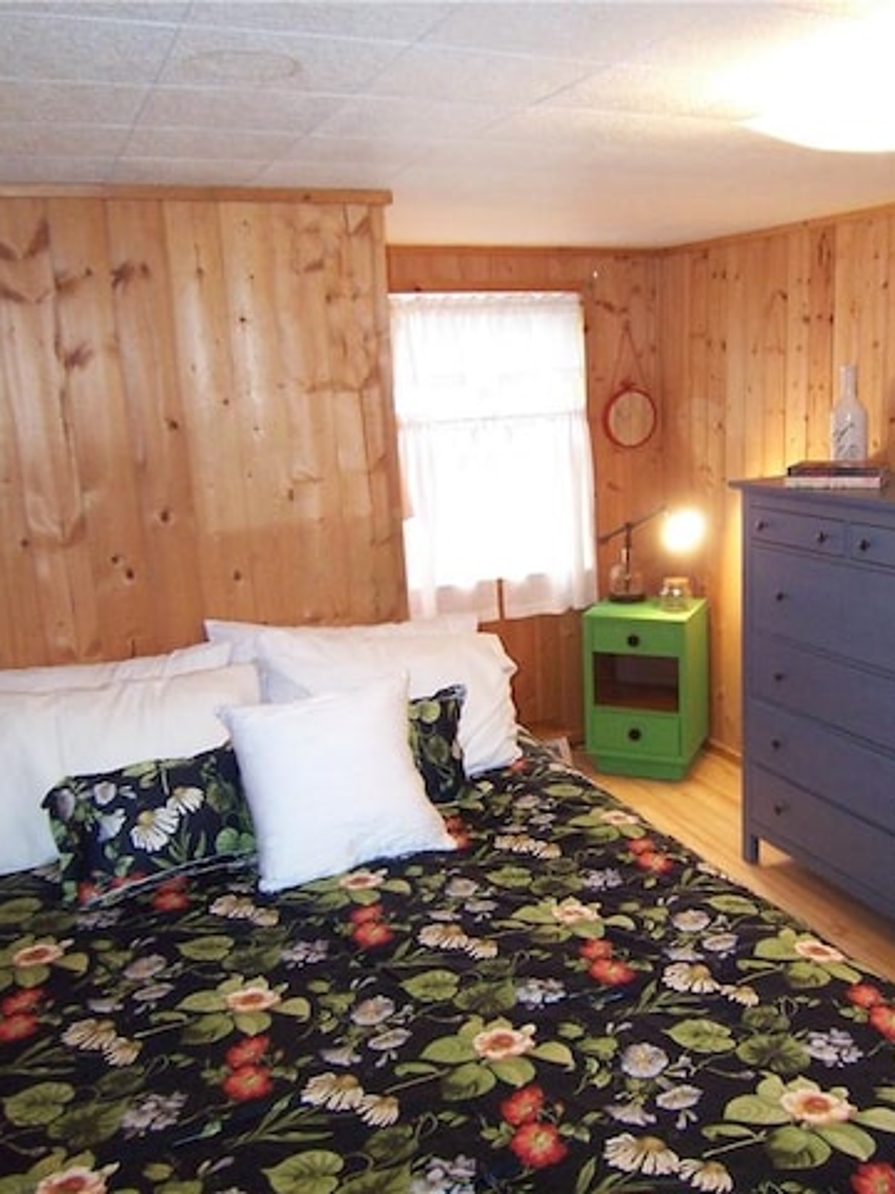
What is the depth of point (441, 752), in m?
2.56
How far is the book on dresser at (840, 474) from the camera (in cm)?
322.1
